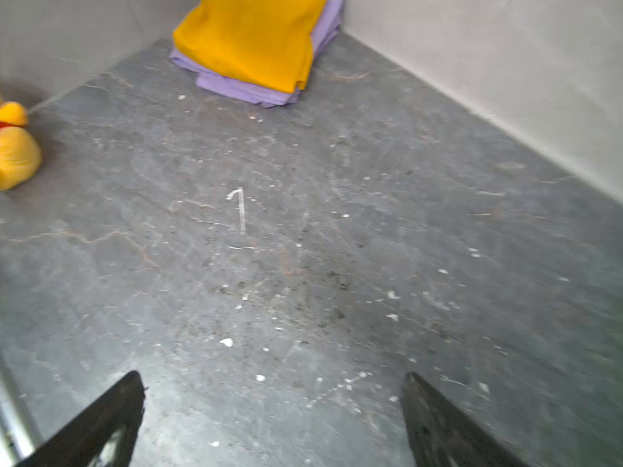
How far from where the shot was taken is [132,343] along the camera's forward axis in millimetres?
275

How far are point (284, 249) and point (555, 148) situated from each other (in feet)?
1.433

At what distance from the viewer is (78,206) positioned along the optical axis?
325mm

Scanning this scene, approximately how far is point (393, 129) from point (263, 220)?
0.844ft

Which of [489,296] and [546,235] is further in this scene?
[546,235]

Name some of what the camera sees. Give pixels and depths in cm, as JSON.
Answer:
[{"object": "t-shirts", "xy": [252, 36], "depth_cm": 39.8}]

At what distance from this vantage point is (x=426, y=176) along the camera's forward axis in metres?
0.413

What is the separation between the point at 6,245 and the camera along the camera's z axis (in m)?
0.292

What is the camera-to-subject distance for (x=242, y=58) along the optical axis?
0.389 m

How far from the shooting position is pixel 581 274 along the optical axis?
38.4cm

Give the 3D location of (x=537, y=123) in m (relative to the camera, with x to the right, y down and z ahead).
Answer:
(0.336, -0.156, 0.443)

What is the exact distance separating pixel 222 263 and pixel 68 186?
0.254m

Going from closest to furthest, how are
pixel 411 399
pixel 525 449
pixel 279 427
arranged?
pixel 411 399, pixel 279 427, pixel 525 449

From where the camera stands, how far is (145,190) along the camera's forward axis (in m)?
0.347

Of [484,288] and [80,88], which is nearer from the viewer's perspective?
[484,288]

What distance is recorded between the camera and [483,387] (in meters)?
0.313

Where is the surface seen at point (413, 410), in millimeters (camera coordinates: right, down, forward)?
(33, 55, 92)

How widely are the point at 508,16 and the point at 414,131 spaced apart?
0.168 m
